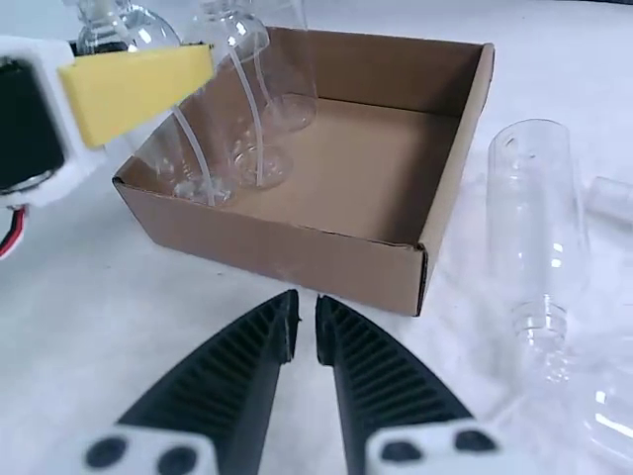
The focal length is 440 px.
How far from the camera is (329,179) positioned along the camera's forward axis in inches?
12.30

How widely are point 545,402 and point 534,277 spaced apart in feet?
0.217

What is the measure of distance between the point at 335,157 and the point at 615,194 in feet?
0.594

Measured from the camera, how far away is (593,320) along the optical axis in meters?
0.225

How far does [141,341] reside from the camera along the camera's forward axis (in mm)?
243

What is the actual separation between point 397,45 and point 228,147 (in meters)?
0.137

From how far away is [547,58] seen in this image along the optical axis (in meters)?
0.375

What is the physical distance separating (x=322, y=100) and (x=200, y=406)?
12.43 inches

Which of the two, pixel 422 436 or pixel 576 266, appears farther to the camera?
pixel 576 266

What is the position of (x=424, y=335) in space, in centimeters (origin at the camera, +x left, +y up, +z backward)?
(-5.2, -5.0, -22.7)

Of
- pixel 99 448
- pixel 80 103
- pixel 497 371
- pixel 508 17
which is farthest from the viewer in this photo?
pixel 508 17

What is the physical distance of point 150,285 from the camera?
0.263 metres

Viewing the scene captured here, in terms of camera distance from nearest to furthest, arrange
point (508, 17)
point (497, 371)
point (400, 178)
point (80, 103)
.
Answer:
point (80, 103) → point (497, 371) → point (400, 178) → point (508, 17)

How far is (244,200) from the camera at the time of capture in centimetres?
30.5

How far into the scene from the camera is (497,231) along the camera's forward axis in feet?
0.866

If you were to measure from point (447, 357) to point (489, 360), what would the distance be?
0.019m

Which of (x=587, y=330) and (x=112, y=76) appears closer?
(x=112, y=76)

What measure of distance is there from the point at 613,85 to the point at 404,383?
0.362 metres

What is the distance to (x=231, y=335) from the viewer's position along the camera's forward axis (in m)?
0.114

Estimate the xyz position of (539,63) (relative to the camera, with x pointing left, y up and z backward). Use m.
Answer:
(-0.179, 0.144, -0.371)

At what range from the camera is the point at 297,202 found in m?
0.301

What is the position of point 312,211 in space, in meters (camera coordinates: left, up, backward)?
(0.008, 0.018, -0.295)

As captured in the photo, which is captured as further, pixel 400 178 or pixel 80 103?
pixel 400 178
